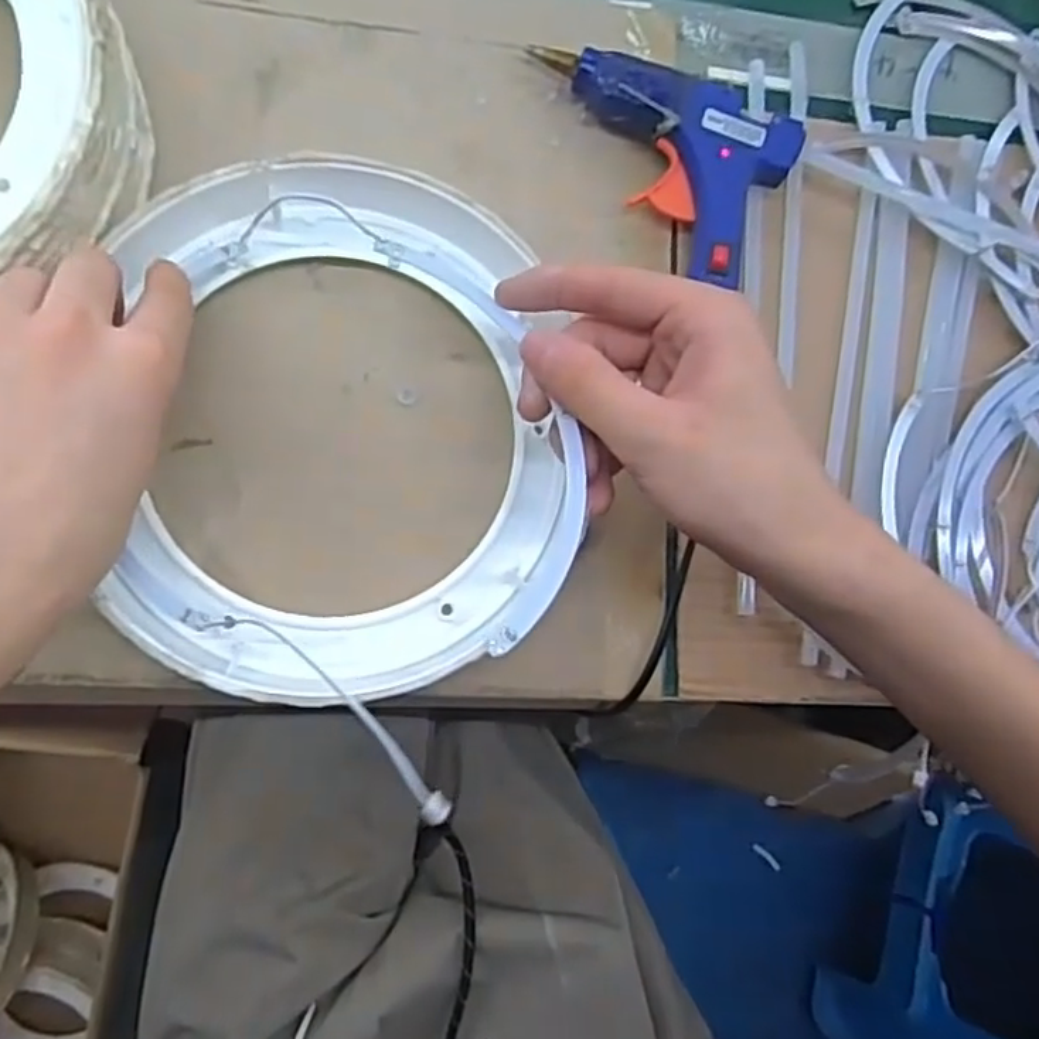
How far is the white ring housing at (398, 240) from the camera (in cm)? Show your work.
Edge pixels: (319, 155), (319, 707)
Physical span ≈ 22.6 cm
Apparent span = 707 - 155 = 552 px
Focal length ≈ 890 px
Distance = focal length × physical span / apparent span = 890 × 22.6 / 552 = 36.4 cm
